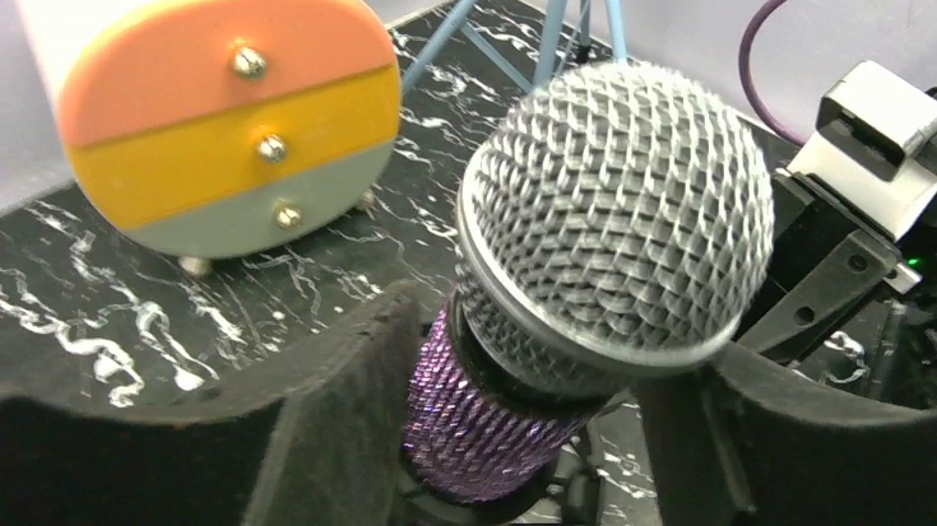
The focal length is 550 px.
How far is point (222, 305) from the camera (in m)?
0.46
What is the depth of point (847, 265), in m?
0.24
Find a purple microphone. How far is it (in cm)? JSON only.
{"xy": [617, 201], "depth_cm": 7.8}
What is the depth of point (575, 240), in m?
0.08
